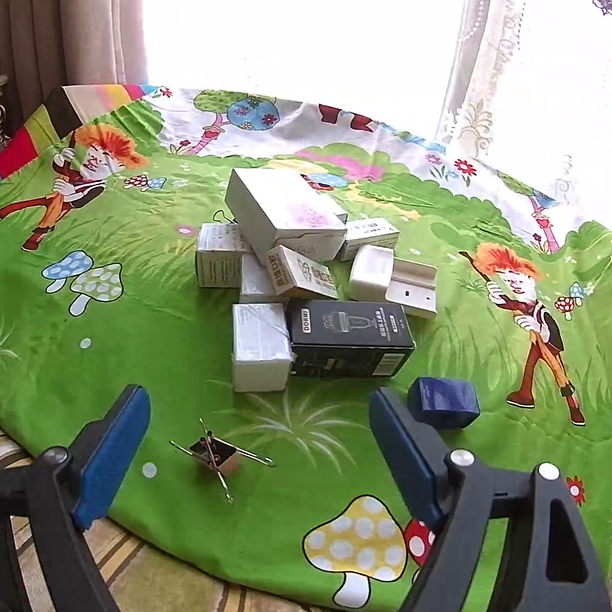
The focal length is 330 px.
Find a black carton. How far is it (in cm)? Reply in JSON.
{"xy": [337, 338], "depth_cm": 20.3}
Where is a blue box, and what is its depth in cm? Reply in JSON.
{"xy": [446, 404], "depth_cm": 18.7}
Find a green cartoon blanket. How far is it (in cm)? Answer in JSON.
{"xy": [60, 294], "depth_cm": 26.2}
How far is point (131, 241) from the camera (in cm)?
32.2
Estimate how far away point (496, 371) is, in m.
0.232
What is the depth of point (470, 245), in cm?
36.3
